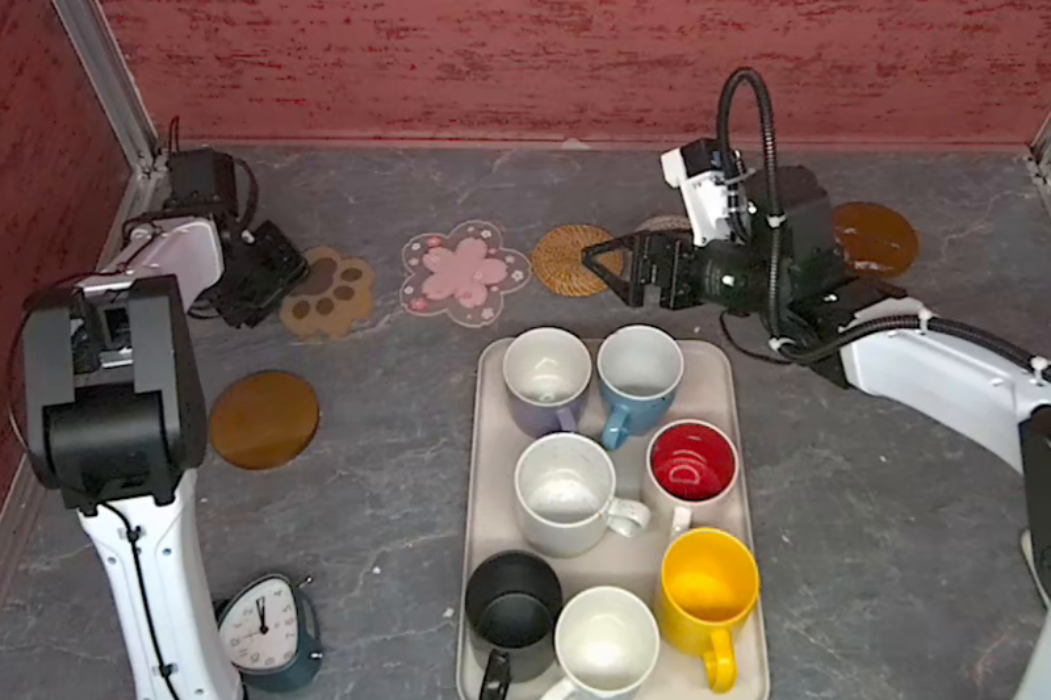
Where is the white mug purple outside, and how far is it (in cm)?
(547, 371), 98.9 cm
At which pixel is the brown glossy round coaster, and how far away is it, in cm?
(872, 237), 113.6 cm
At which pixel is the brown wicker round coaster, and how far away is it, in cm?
(559, 263), 111.4 cm
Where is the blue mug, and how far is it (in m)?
(641, 368), 0.957 m
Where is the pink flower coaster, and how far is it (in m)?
(464, 273), 1.113 m
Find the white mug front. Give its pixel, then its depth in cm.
(606, 640), 84.1 cm
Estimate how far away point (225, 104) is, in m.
1.23
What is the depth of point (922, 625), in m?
0.86
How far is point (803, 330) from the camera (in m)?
0.71
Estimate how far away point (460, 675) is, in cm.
81.8
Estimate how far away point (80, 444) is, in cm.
58.5
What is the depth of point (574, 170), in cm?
122.2
